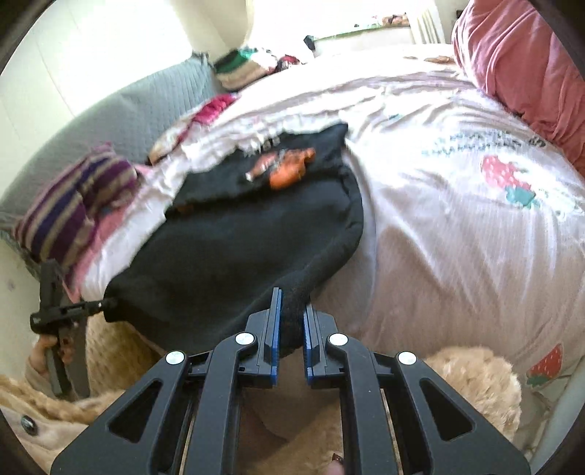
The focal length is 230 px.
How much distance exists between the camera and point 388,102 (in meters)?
0.41

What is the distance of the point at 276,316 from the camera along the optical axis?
0.09 metres

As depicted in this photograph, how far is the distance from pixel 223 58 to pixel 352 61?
1.32 m

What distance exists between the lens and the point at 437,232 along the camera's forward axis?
0.568 ft

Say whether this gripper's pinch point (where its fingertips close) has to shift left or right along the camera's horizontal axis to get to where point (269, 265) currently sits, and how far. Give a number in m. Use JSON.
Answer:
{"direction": "left", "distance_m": 0.024}

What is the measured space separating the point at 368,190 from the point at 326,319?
0.18 meters

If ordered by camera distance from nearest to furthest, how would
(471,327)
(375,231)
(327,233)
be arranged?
1. (471,327)
2. (375,231)
3. (327,233)

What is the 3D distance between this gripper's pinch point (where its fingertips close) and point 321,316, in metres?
0.04

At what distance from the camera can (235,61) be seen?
153.5 centimetres

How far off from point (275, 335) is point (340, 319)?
0.11m

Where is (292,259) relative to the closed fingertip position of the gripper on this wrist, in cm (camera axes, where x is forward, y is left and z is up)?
(10.4, -0.1, 1.6)

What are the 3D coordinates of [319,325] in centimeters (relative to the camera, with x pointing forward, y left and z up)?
(8.8, -1.2, -3.6)

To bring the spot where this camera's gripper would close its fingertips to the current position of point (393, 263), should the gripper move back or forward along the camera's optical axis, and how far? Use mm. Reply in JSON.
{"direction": "forward", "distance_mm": 44}

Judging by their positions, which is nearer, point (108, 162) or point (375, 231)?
point (375, 231)

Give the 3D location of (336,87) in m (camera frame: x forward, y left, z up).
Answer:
(0.601, -0.151, 0.498)

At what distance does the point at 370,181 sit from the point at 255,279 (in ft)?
0.54

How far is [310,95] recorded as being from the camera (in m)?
0.65

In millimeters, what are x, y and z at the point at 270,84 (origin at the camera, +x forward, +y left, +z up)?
(1259, 136, 1059)

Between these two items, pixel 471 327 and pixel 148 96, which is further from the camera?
pixel 148 96

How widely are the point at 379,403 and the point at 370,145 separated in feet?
1.15

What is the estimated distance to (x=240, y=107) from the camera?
1033mm

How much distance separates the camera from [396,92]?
1.436 feet

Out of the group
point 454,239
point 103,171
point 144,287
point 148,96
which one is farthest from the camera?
point 148,96

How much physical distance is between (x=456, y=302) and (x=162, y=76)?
6.458ft

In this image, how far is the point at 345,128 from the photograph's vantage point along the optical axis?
1.217 feet

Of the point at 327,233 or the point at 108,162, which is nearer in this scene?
the point at 327,233

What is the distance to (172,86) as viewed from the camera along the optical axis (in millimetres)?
1215
